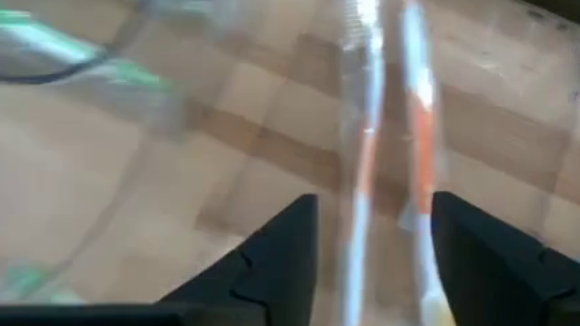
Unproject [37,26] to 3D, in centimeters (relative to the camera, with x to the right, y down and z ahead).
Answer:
(-12.8, -7.0, 23.3)

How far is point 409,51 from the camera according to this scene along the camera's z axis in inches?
8.74

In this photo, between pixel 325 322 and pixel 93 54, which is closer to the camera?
pixel 325 322

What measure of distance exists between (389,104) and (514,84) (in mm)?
68

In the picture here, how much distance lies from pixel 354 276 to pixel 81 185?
138 mm

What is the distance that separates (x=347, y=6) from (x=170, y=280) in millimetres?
162

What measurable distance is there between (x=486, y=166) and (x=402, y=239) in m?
0.056

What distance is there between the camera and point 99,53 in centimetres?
23.2

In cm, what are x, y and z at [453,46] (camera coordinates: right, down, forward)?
(8.7, -6.2, 22.1)

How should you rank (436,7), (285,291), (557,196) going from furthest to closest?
(436,7) → (557,196) → (285,291)

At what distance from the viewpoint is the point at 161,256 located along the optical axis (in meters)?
0.216

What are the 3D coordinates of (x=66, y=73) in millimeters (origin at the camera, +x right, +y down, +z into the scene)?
(-113, -46, 234)

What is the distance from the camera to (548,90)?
21.3 centimetres

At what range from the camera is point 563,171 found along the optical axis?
205 millimetres

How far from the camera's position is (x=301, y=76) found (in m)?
0.224

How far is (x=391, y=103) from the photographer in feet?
0.717

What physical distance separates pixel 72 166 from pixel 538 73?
241mm

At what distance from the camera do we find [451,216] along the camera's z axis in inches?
3.44

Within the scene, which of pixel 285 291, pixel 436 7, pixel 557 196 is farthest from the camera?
pixel 436 7

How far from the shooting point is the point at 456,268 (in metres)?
0.086

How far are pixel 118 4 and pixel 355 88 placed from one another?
131mm

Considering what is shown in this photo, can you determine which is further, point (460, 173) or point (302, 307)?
point (460, 173)
